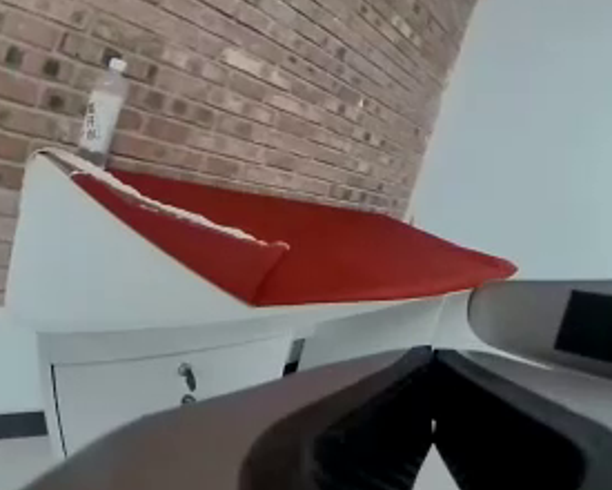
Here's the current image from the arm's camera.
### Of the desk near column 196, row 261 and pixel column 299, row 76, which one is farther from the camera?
Pixel column 299, row 76.

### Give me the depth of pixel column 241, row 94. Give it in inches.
~35.9 in.

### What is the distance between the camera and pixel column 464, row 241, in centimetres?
~136.3 cm.

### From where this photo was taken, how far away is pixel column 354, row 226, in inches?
~39.2 in.

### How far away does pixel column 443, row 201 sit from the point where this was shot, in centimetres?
~144.1 cm.

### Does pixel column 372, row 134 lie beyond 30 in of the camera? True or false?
True.

